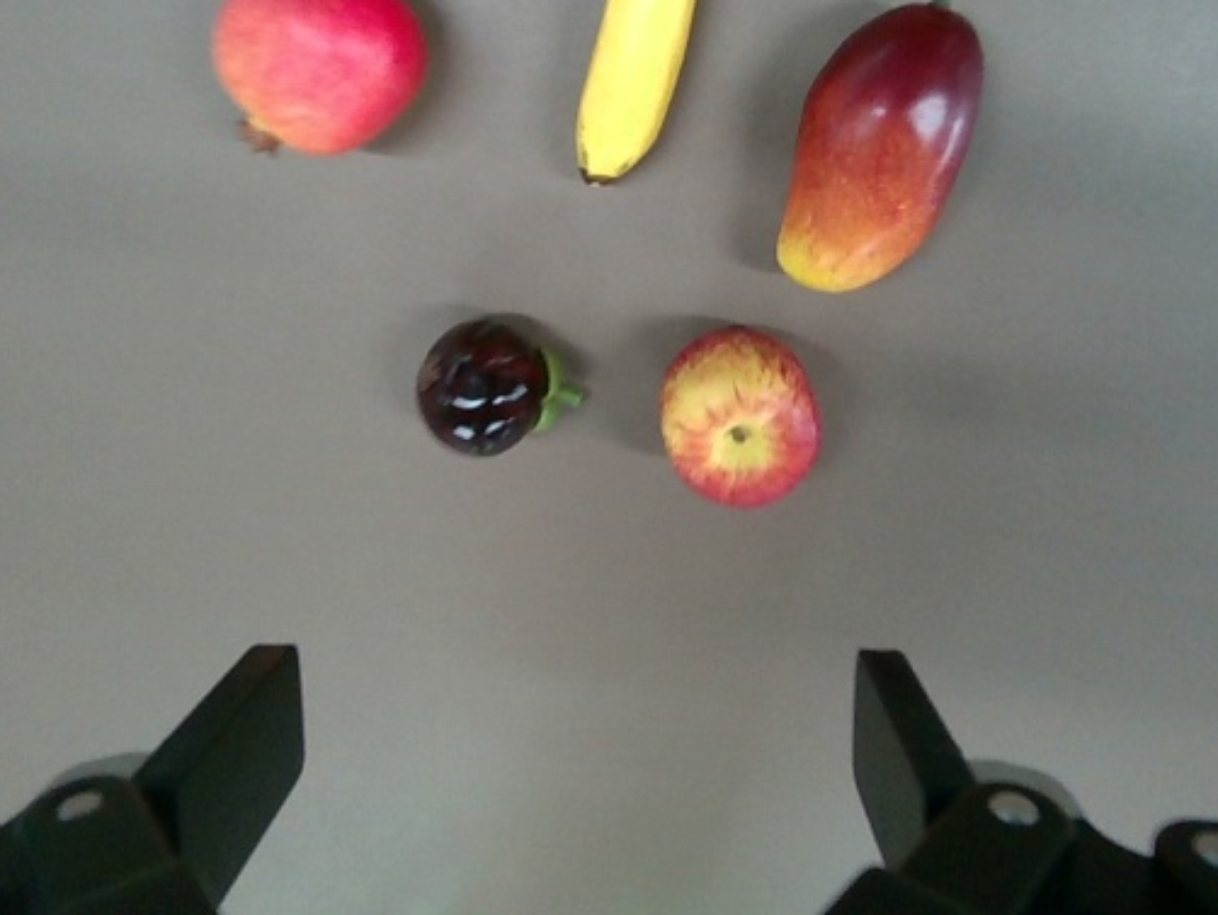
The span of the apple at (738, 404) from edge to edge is 2.7 inches.
